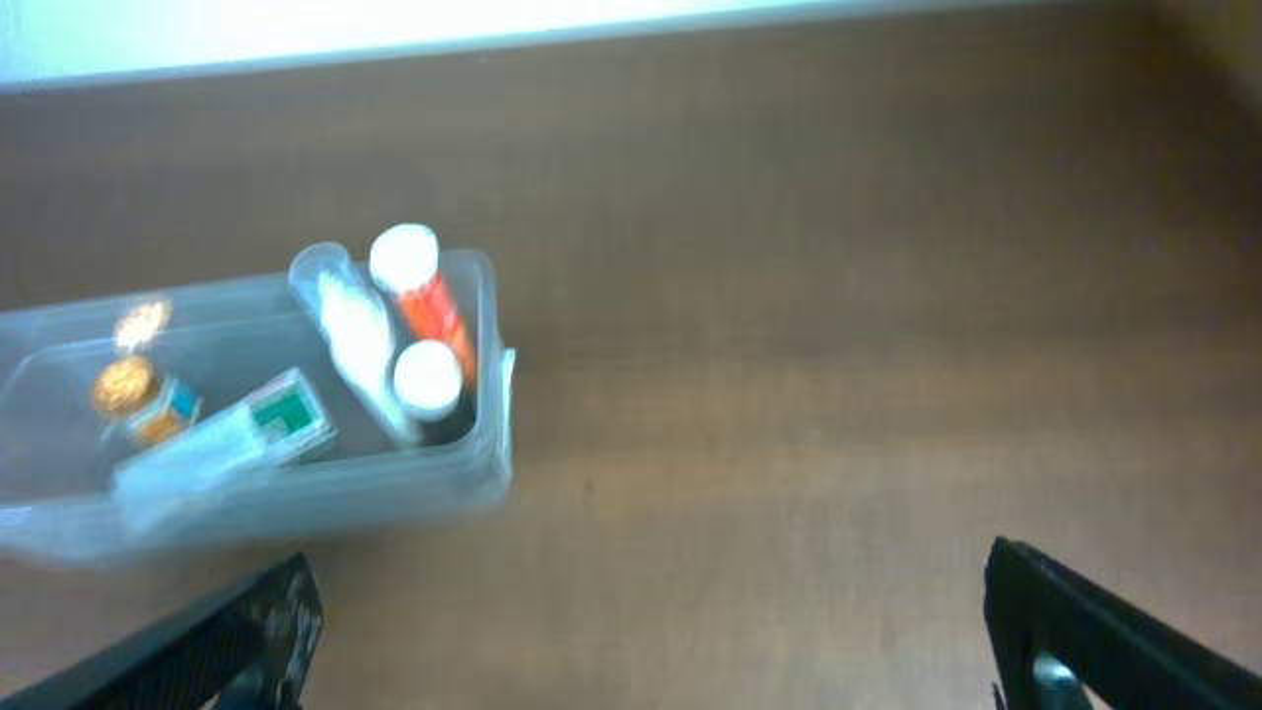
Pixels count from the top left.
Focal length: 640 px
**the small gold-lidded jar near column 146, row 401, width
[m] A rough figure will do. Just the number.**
0.04

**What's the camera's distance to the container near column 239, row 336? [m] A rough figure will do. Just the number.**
0.42

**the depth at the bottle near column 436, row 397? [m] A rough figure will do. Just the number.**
0.32

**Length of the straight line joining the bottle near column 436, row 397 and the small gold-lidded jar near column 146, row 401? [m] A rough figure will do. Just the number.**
0.23

